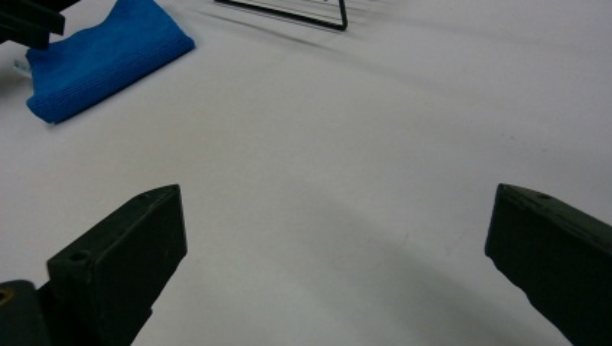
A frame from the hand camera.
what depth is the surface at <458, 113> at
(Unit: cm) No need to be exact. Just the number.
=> 18
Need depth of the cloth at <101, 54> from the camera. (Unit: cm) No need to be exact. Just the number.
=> 31
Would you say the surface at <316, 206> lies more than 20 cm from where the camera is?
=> no
